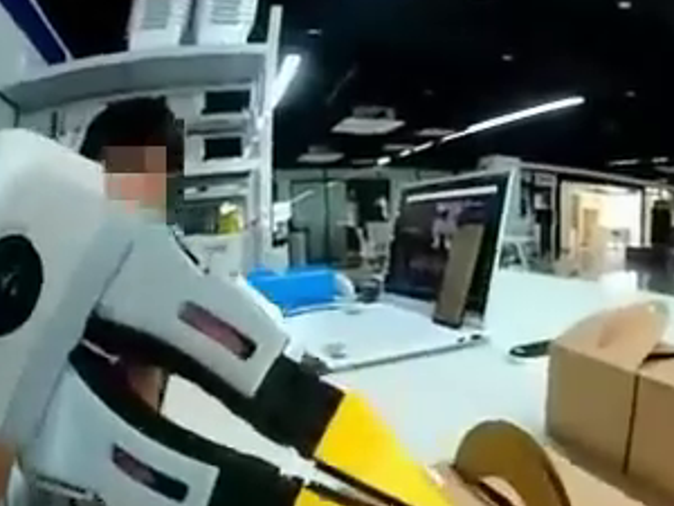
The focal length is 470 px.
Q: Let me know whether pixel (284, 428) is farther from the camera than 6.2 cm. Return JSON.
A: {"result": true}
